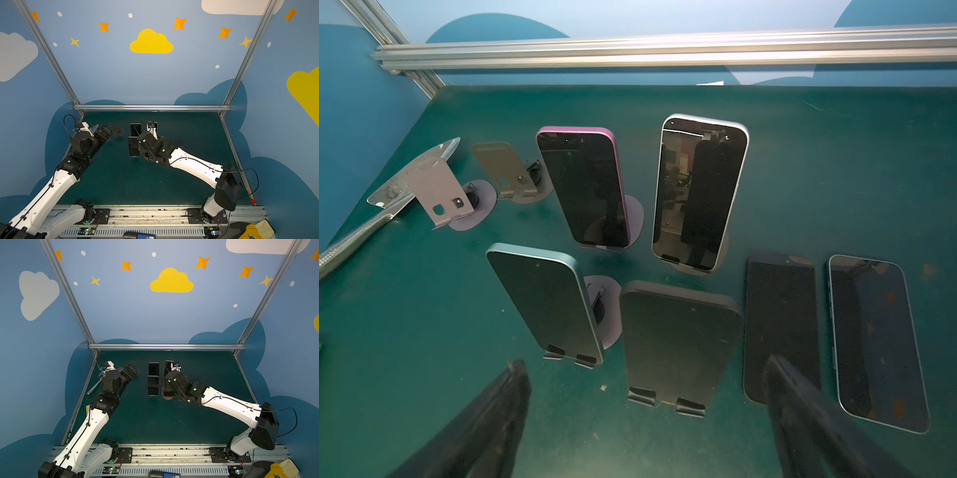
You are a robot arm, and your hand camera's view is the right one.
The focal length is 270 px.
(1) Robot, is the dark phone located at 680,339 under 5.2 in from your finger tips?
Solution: Yes.
